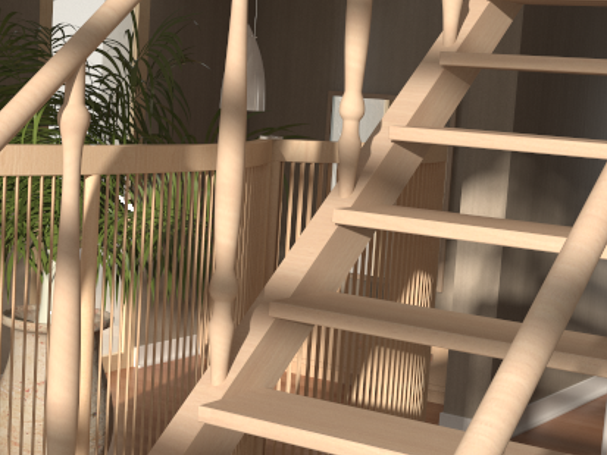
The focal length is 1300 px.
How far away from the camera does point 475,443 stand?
119 cm

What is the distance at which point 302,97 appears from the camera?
8397mm

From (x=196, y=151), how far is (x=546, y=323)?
1.34 meters

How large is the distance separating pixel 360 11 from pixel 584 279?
4.82 ft

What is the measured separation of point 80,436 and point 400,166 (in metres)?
0.97

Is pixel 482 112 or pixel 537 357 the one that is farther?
pixel 482 112

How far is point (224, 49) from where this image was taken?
8.30 meters

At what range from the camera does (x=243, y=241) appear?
2.78 m

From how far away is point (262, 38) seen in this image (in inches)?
336

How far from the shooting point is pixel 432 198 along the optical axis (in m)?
3.43

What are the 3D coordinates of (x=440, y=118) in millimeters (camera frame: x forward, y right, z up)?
(3018, 315, 252)

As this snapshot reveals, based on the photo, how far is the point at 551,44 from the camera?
6.74m

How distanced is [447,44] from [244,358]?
101 cm

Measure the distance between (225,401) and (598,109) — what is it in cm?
544

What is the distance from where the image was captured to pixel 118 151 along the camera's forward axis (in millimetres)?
2330

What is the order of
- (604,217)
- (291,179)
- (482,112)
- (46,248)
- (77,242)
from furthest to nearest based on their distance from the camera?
(482,112) → (46,248) → (291,179) → (77,242) → (604,217)

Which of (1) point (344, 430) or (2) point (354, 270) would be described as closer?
(1) point (344, 430)

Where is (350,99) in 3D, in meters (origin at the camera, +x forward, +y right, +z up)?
(2.72, 0.10, 0.27)

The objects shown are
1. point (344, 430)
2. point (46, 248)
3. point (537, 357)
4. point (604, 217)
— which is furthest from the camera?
point (46, 248)

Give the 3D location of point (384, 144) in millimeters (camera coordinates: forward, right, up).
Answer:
(2852, 176, 180)

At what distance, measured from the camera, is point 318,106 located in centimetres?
833

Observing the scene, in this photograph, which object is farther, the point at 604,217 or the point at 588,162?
the point at 588,162

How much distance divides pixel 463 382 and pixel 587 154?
13.8ft
